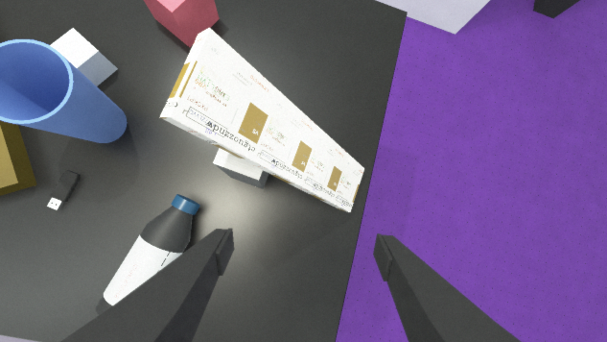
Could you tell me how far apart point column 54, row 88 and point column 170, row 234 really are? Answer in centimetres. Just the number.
20.7

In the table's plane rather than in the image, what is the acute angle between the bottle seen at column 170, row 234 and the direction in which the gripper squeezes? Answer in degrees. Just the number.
64

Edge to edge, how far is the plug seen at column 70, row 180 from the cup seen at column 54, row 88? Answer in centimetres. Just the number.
4.4

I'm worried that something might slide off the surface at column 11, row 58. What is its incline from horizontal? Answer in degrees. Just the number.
84

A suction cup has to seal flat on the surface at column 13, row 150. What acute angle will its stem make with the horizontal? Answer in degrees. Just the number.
1

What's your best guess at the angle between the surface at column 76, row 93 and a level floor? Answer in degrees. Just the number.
84

